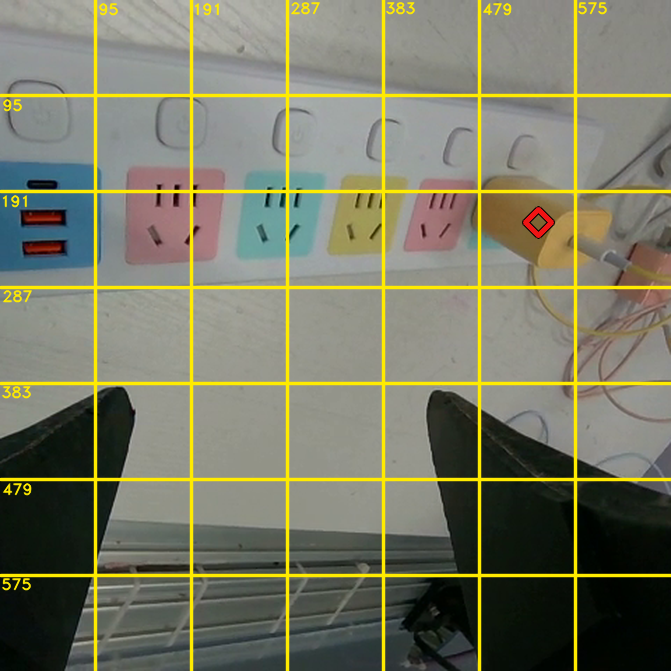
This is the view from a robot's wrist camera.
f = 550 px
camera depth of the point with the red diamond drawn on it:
23.2cm
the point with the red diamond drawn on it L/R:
right
